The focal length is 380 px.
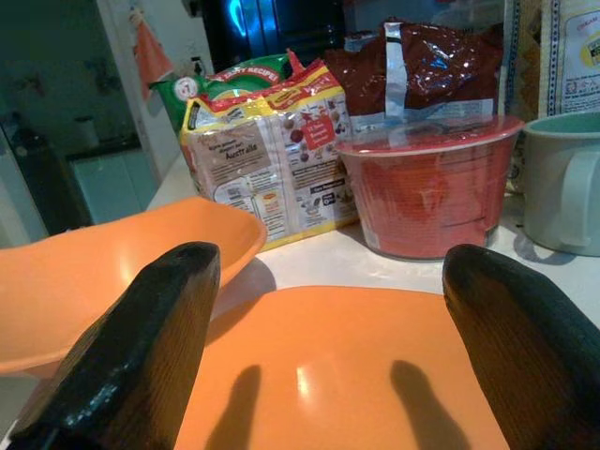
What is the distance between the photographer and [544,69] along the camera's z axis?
0.958ft

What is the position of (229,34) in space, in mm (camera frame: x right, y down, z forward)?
(-87, -221, 434)

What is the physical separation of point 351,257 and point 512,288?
23.3cm

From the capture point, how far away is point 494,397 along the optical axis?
0.256 feet

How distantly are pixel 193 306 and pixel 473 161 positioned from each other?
21.2 centimetres

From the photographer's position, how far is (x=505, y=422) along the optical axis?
74 millimetres

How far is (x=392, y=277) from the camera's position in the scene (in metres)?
0.262

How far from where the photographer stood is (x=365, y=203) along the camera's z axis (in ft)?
0.926

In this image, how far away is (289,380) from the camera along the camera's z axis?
17.3cm

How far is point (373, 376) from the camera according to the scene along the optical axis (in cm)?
16.8

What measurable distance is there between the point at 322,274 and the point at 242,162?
113mm

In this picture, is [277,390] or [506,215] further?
[506,215]

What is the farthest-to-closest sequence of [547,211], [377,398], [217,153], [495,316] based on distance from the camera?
1. [217,153]
2. [547,211]
3. [377,398]
4. [495,316]

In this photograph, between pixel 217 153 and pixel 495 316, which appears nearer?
pixel 495 316

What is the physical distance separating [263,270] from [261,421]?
0.157m

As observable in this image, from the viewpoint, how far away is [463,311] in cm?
8.8

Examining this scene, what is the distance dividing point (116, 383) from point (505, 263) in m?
0.076

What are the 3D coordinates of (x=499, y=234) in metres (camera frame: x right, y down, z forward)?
(0.150, 0.007, 0.291)

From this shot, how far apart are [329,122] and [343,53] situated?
9.2cm

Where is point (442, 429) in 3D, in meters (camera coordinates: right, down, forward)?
(0.051, 0.077, 0.141)

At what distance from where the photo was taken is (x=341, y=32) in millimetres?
444

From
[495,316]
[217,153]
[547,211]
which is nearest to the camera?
[495,316]

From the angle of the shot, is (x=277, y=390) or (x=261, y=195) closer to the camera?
(x=277, y=390)
